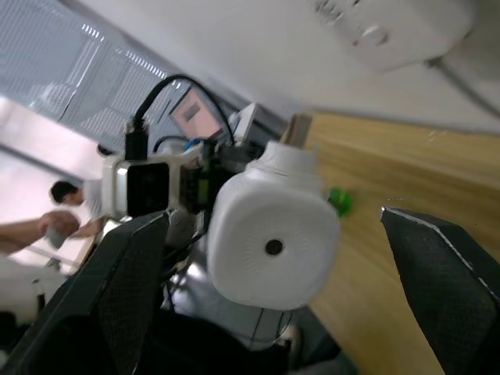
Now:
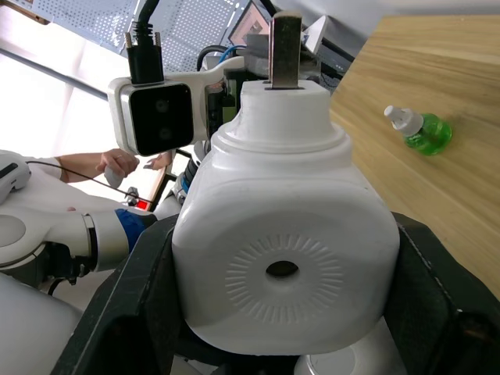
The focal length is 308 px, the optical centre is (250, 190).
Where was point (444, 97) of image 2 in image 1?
[345, 174]
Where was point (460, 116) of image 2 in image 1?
[357, 190]
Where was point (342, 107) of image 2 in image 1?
hidden
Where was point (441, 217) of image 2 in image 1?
[349, 271]
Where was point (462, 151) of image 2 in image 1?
[360, 216]
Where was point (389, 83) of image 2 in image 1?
hidden
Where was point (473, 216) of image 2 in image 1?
[371, 267]
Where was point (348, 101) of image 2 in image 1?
hidden
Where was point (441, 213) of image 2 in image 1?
[349, 267]
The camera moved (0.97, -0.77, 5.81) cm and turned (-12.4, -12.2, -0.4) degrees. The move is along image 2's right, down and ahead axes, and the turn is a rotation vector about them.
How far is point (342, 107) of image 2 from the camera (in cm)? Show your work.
In image 1: hidden, so can't triangulate
Depth ≈ 64.0 cm
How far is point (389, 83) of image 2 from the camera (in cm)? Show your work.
In image 1: hidden, so can't triangulate
Depth ≈ 53.6 cm
